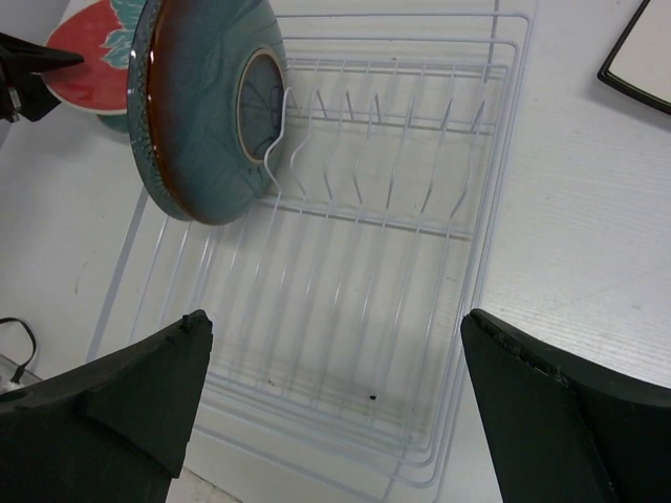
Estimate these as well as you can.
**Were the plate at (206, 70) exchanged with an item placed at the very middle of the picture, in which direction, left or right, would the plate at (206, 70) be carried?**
Right

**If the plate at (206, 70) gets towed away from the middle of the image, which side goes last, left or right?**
Right

